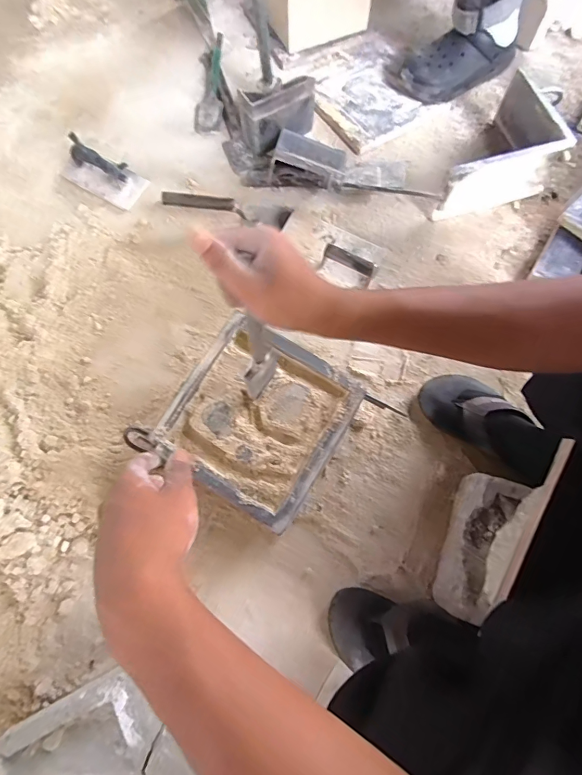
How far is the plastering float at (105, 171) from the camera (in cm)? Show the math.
Edge pixels: (68, 137), (149, 184)
True span ≈ 19.7 cm
Span in the image = √((149 − 68)² + (184 − 137)²) = 94 px
Focal length ≈ 410 px
Distance from the camera = focal length × true span ÷ span in the image = 410 × 19.7 ÷ 94 = 85.9 cm
